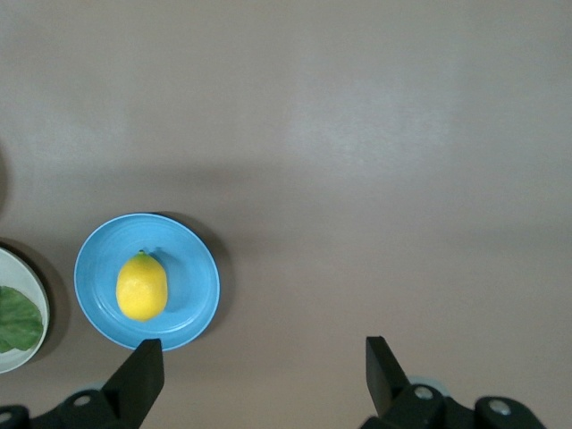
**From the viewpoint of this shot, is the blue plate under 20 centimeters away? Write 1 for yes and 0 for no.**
0

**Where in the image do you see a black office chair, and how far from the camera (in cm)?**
not in the image

